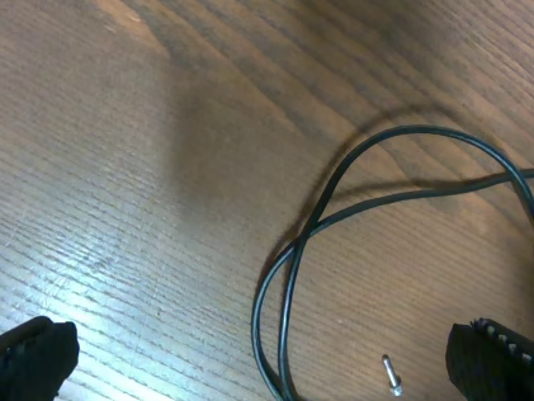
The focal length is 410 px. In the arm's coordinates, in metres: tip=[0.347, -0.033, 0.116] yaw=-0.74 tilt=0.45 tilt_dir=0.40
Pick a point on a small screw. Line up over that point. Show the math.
Small screw: at (393, 377)
Going straight down, the gripper lands at: (214, 250)
Offset right in the image ≈ 0.104 m
Offset up in the image ≈ -0.077 m
Image right, in the arm's axes = (cos(yaw), sin(yaw)) = (cos(-0.74), sin(-0.74)) = (0.738, -0.674)
Image up, in the arm's axes = (-sin(yaw), cos(yaw)) = (0.674, 0.738)
Move = offset right × image right + offset up × image up = 0.104 × (0.738, -0.674) + (-0.077) × (0.674, 0.738) = (0.025, -0.127) m
Goal = tip + move = (0.347, -0.033) + (0.025, -0.127) = (0.372, -0.160) m
Distance to move = √(0.025² + (-0.127)²) = 0.129 m
Lined up to begin with (within 0.02 m)? 0.129 ≥ 0.02, so no
